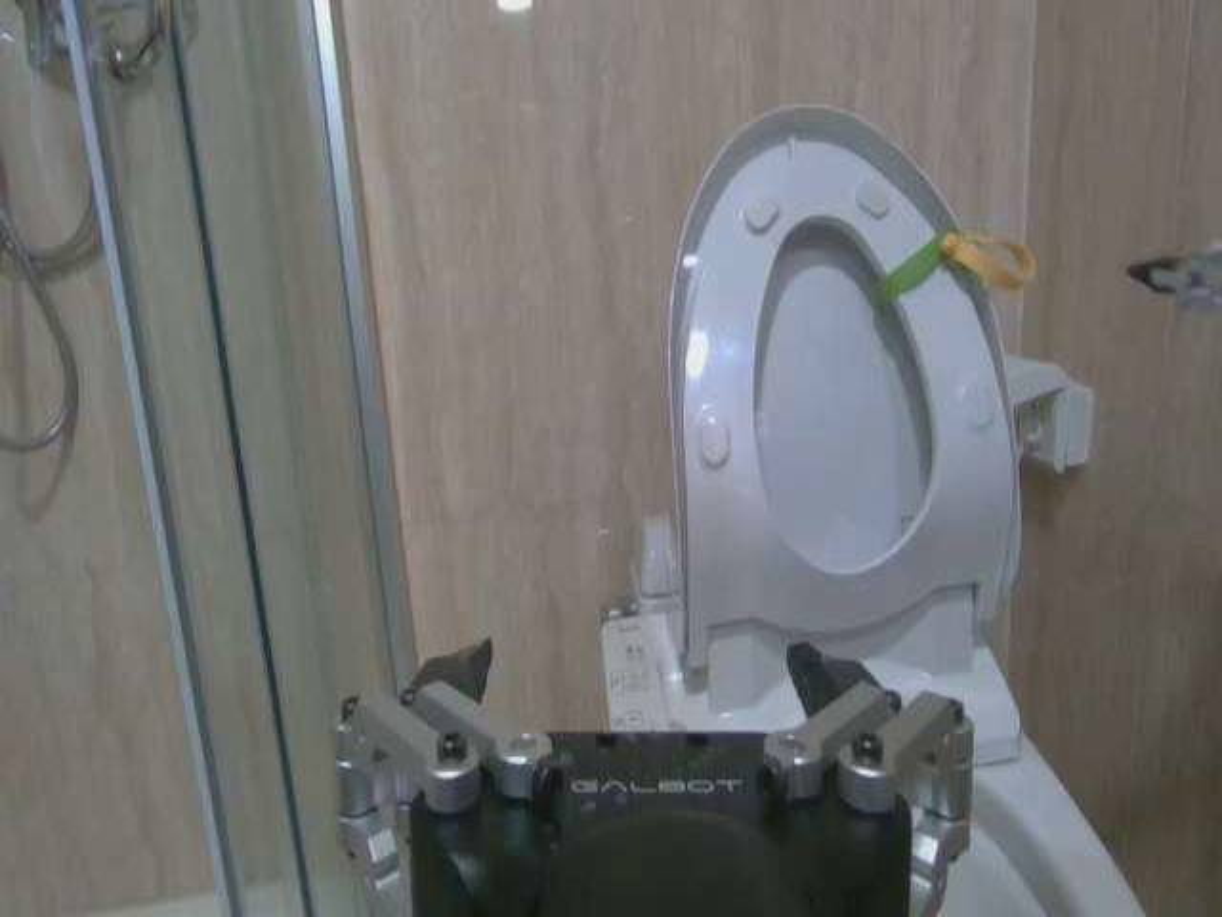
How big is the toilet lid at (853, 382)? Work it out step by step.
True size ≈ 37.1 cm
Edge pixels: (672, 391), (1002, 375)
Size in the image = √((1002 − 672)² + (391 − 375)²) = 330 px
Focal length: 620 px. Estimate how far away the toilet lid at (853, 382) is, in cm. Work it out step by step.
Depth = focal length × true size / size in the image = 620 × 37.1 / 330 = 69.7 cm
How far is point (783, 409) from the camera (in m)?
0.74
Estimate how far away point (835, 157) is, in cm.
72.3
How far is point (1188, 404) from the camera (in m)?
0.79
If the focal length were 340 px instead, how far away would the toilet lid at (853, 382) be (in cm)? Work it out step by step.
Depth = focal length × true size / size in the image = 340 × 37.1 / 330 = 38.2 cm
